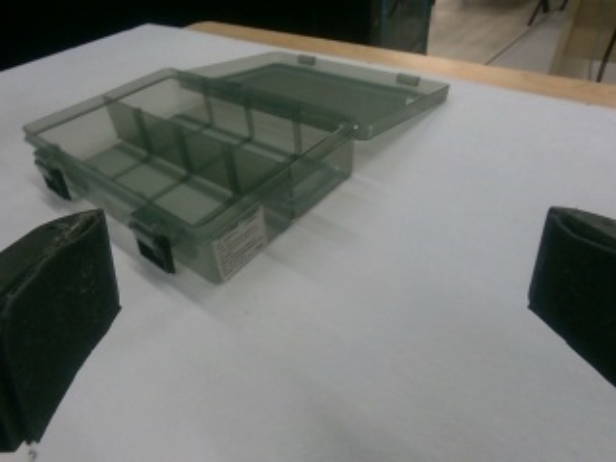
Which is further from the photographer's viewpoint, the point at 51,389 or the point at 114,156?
the point at 114,156

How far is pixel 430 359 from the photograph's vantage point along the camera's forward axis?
0.569 feet

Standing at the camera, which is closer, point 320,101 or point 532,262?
point 532,262

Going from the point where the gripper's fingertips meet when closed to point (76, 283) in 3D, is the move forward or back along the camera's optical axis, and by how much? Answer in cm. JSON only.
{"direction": "back", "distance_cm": 4.1}

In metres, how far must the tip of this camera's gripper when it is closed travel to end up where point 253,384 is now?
0.087

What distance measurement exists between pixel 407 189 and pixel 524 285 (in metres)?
0.095

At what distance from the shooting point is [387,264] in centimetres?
21.8

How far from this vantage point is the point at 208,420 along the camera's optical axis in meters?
0.161

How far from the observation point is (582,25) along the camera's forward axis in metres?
1.275

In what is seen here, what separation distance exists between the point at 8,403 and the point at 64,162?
0.238 m

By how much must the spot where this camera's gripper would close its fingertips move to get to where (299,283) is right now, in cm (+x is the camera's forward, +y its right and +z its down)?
(10.0, -0.9, 2.0)

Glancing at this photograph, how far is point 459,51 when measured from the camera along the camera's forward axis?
236.9 centimetres

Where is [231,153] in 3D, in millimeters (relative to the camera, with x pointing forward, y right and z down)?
(249, -46, -47)

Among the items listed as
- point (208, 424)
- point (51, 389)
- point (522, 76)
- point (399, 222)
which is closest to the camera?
point (51, 389)

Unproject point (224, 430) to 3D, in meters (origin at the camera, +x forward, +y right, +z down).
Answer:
(0.158, -0.032, 0.076)

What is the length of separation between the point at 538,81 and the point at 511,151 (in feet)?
0.554

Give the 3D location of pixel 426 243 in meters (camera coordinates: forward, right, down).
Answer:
(0.229, 0.064, 0.007)

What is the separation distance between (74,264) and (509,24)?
10.488 feet

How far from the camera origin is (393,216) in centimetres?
24.8

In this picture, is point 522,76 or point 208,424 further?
point 522,76

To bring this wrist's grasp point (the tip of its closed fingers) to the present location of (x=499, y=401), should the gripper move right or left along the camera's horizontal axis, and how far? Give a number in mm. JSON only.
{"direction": "right", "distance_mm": 66}

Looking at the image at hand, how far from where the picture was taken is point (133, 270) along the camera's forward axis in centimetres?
22.8

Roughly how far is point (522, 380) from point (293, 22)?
1.261 metres

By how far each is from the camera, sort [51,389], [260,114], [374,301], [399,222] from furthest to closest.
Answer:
[260,114] > [399,222] > [374,301] > [51,389]

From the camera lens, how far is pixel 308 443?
151 millimetres

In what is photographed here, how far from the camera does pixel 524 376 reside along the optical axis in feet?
0.536

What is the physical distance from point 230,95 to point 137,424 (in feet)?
0.801
